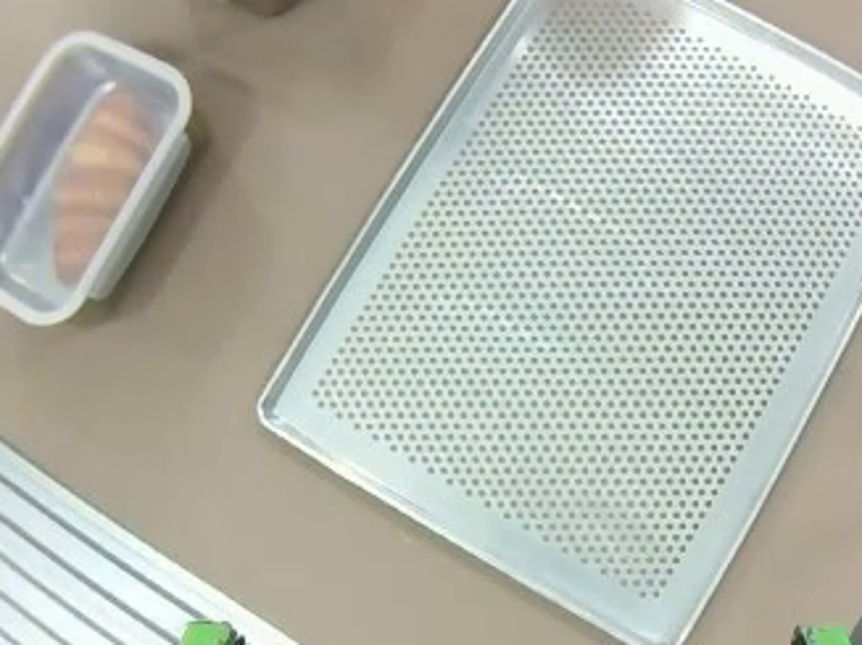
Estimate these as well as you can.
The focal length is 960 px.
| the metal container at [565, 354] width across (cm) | 31 |
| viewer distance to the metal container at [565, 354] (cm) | 60 |
